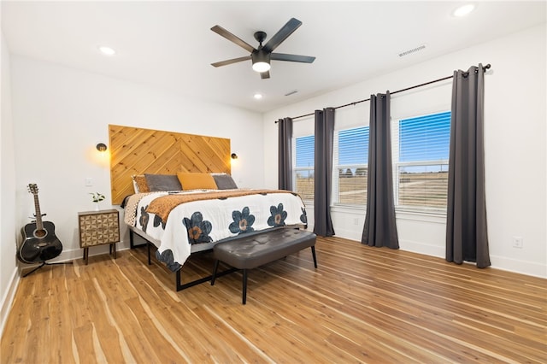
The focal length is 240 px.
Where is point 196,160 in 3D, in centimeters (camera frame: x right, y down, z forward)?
(-145, -41, 445)

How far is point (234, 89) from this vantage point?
4066 millimetres

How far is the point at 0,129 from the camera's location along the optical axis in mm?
2047

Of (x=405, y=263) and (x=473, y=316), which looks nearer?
(x=473, y=316)

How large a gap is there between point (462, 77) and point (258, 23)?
8.05ft

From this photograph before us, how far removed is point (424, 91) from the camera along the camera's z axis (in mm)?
3189

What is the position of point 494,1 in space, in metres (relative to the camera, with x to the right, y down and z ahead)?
(1.94, -1.59, 2.08)

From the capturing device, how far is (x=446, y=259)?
2.91m

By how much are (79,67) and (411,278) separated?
4824mm

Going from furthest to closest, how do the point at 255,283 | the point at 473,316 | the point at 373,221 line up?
the point at 373,221, the point at 255,283, the point at 473,316

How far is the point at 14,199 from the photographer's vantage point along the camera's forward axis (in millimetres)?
2666

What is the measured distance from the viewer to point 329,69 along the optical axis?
3371 millimetres

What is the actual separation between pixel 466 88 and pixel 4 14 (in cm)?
476

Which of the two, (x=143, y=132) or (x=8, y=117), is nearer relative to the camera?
(x=8, y=117)

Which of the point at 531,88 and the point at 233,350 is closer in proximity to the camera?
the point at 233,350

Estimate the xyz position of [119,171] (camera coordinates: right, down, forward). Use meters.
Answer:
(-2.35, -0.16, 3.60)

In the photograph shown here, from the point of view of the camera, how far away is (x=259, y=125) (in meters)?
5.57

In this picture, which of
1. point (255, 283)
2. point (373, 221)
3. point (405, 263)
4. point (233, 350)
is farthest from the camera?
point (373, 221)

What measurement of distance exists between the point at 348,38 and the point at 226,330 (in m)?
3.00

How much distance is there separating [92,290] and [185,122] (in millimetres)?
2952

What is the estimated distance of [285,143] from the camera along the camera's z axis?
16.2 ft

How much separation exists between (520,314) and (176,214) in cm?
288

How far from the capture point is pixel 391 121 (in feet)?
11.5
